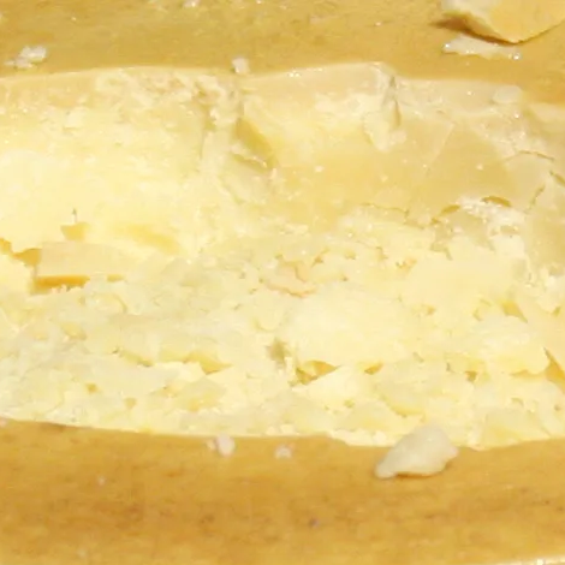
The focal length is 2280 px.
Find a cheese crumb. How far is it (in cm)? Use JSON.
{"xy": [418, 455], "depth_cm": 60.6}
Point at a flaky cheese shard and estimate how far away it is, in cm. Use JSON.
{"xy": [79, 261], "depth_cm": 80.2}
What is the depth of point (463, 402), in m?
0.730
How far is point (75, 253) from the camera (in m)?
0.804
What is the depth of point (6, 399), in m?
0.732
